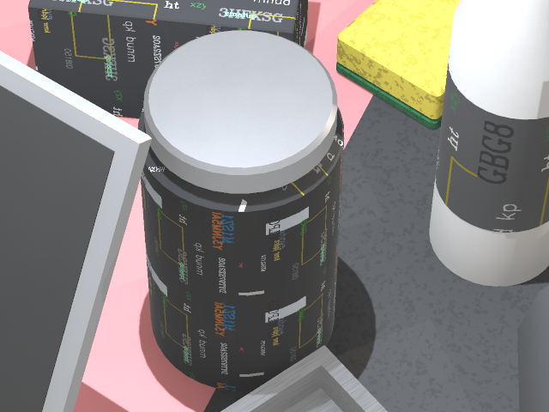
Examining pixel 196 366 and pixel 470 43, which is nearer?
pixel 470 43

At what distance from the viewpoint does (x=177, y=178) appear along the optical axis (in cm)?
73.9

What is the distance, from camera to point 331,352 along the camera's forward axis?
2.794ft

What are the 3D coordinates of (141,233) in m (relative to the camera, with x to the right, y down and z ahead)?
(-0.062, 0.013, 0.894)

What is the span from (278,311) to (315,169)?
76mm

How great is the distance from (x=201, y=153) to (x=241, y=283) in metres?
0.07

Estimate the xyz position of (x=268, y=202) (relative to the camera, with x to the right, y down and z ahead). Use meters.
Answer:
(-0.002, -0.001, 0.735)

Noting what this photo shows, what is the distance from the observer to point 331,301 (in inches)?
32.54

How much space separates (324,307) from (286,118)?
113 millimetres

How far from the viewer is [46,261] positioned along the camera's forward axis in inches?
28.99

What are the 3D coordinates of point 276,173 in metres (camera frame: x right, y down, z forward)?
(0.001, -0.012, 0.726)

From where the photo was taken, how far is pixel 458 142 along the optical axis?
0.81 metres

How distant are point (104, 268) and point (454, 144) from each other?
6.99 inches

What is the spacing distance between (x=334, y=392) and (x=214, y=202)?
0.433 feet

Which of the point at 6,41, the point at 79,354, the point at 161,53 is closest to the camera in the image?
the point at 79,354

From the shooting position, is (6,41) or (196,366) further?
(6,41)

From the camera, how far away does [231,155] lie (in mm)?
726

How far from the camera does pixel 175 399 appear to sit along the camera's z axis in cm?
83.6

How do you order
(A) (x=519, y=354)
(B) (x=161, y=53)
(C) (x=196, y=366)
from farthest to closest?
1. (B) (x=161, y=53)
2. (C) (x=196, y=366)
3. (A) (x=519, y=354)

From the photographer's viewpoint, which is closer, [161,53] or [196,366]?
[196,366]

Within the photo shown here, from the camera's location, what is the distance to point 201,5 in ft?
2.90

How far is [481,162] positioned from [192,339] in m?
0.14

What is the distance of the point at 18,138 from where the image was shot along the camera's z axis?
2.386 feet
